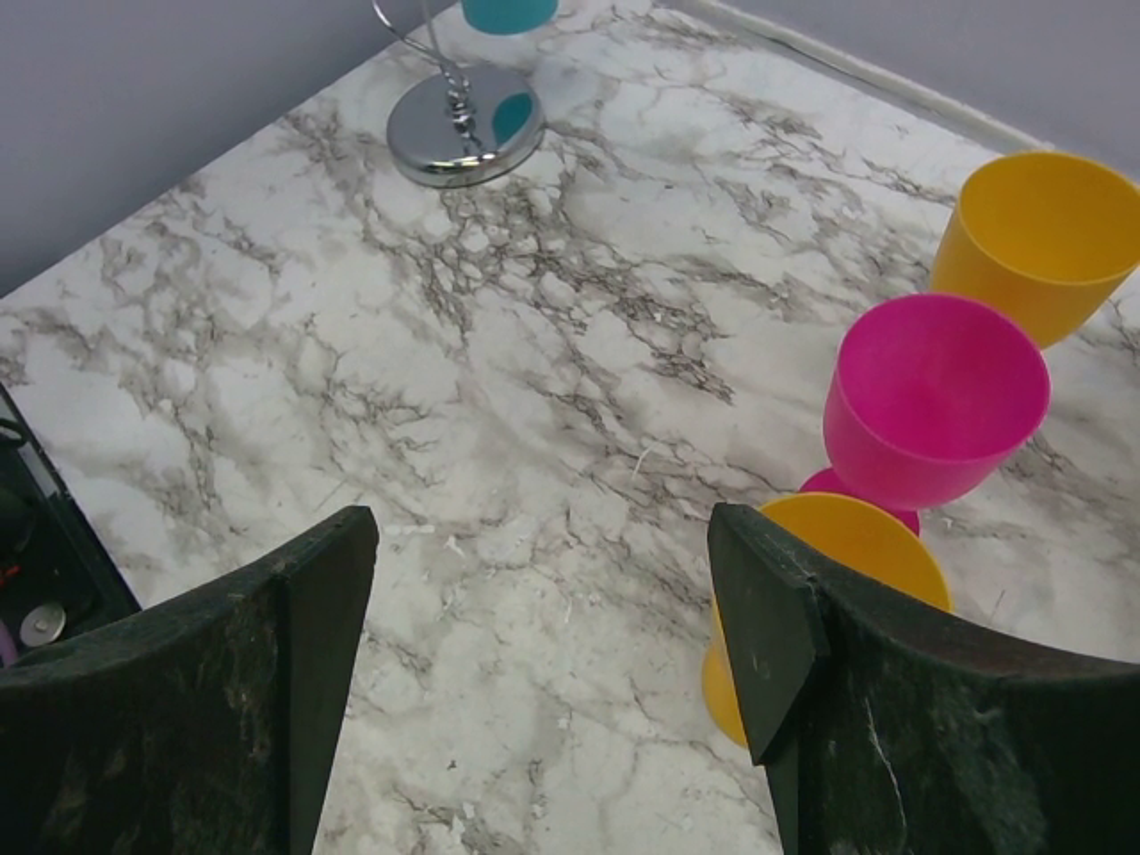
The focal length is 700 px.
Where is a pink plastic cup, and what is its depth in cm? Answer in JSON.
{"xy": [939, 383], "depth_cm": 33.5}
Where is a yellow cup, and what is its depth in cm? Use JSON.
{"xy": [1042, 232], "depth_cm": 35.3}
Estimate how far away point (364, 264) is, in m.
0.59
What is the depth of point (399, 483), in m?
0.48
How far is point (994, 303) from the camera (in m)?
0.33
